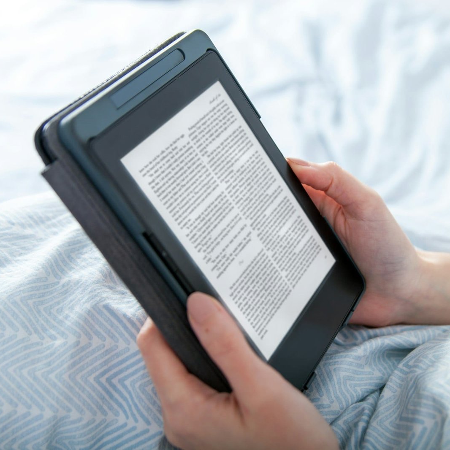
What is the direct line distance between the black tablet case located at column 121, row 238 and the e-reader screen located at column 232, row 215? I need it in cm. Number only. 6.3
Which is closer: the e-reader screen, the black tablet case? black tablet case
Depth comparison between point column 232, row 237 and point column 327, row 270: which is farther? point column 327, row 270
